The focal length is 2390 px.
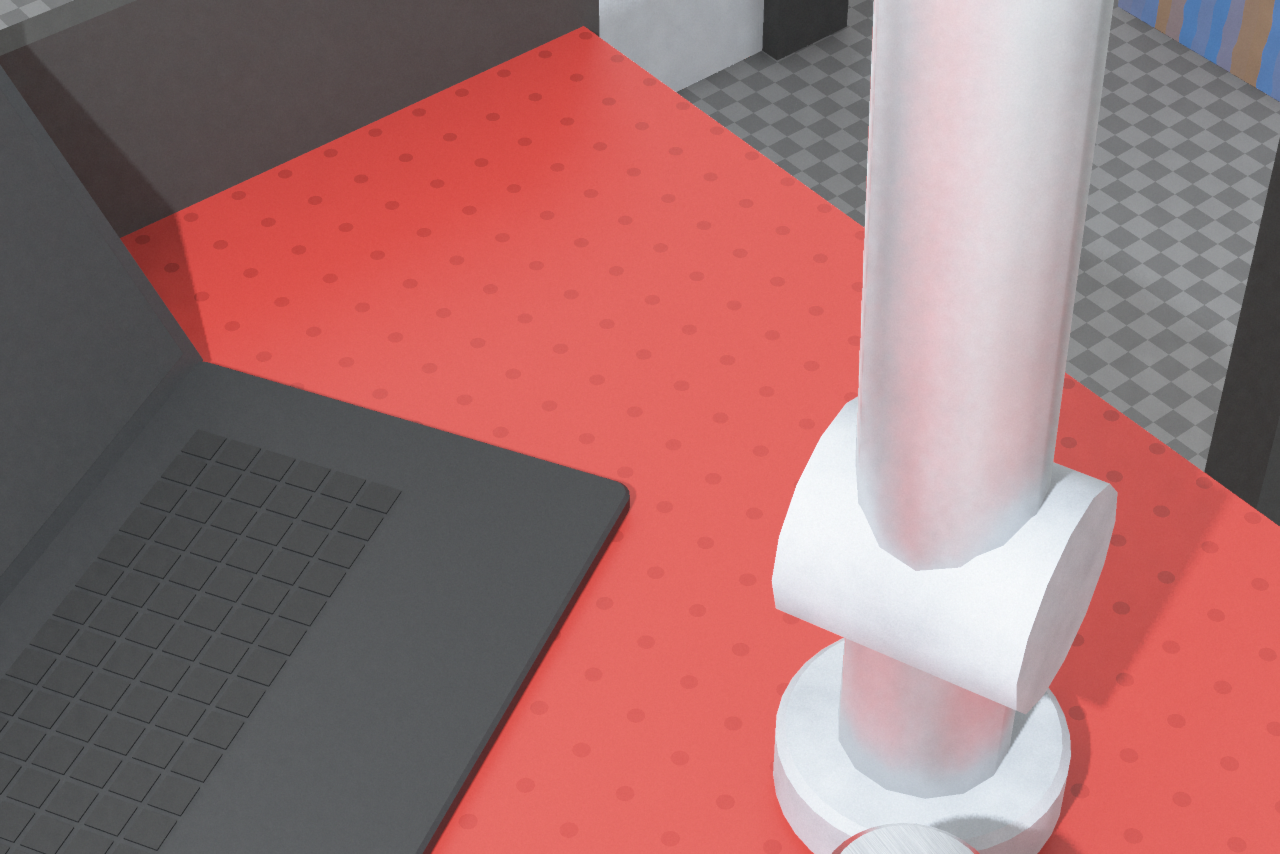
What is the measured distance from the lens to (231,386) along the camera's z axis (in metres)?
1.188

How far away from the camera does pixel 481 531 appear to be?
1.116m

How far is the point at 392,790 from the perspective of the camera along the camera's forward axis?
1007mm

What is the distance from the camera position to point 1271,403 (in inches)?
70.55

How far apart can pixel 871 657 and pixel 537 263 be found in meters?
0.411

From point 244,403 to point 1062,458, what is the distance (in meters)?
0.403

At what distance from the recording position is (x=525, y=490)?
1.135m

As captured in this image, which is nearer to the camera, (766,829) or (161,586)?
(766,829)

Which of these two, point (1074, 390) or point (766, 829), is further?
point (1074, 390)

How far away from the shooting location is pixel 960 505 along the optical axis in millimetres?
850

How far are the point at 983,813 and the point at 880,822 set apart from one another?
4.2 cm

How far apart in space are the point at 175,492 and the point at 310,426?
75mm

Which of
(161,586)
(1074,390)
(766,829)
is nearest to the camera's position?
(766,829)

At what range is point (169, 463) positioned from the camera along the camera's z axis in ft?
3.770

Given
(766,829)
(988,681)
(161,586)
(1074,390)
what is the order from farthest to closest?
(1074,390) > (161,586) > (766,829) > (988,681)

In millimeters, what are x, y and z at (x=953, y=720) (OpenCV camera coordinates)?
(124, 116, 941)

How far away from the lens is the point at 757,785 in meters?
1.023

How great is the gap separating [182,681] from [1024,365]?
43.4 cm

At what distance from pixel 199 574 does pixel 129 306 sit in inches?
6.04

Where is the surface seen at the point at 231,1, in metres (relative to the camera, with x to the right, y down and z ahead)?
(-0.214, -0.223, 1.251)

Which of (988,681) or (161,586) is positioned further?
(161,586)

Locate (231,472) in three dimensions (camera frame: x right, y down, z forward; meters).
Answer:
(-0.196, 0.022, 1.143)

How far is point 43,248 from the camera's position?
112.7 centimetres
